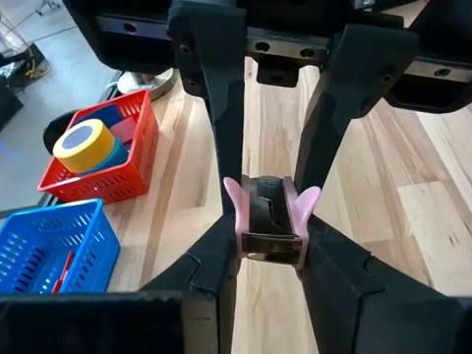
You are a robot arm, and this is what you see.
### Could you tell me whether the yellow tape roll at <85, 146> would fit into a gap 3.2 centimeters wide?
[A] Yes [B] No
[B] No

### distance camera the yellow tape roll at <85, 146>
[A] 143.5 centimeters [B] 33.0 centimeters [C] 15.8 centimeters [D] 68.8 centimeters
[B] 33.0 centimeters

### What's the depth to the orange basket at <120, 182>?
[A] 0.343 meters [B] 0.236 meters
[A] 0.343 meters

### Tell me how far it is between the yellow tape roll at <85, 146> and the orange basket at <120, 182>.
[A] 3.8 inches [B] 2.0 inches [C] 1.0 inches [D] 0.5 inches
[B] 2.0 inches

